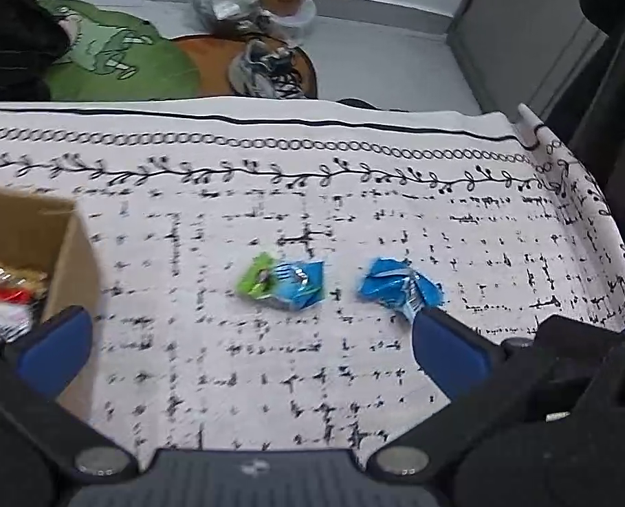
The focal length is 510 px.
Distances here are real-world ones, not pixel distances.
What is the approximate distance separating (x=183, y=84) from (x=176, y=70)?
0.166 ft

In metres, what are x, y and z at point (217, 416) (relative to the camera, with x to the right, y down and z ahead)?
(-0.059, 0.107, 0.317)

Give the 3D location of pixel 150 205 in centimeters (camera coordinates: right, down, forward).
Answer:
(-12.5, -3.6, 38.4)

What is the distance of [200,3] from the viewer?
1126 millimetres

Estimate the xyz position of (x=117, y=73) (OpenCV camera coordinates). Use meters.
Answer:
(-0.439, -0.404, 1.047)

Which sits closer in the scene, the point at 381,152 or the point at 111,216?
the point at 111,216

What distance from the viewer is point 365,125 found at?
1.557 ft

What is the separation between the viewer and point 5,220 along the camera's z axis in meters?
0.27

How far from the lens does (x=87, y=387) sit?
300 millimetres

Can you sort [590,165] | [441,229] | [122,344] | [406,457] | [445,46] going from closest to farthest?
[406,457] → [122,344] → [441,229] → [590,165] → [445,46]

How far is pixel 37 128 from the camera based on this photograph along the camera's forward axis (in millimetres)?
384

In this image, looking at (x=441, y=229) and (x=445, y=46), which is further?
(x=445, y=46)

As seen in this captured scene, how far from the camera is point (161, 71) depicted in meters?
1.08

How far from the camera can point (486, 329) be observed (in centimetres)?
38.4

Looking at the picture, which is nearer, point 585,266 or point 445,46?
point 585,266

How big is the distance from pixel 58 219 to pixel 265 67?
2.720 ft

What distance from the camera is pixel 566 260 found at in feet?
1.44

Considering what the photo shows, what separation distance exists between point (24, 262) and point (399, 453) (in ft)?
1.01

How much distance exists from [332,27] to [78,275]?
128.2 centimetres

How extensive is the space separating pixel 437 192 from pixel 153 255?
0.25 metres

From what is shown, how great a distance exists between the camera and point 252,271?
0.36 meters

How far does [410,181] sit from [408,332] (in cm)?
14.3

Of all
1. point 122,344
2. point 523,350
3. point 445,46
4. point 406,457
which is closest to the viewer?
point 406,457
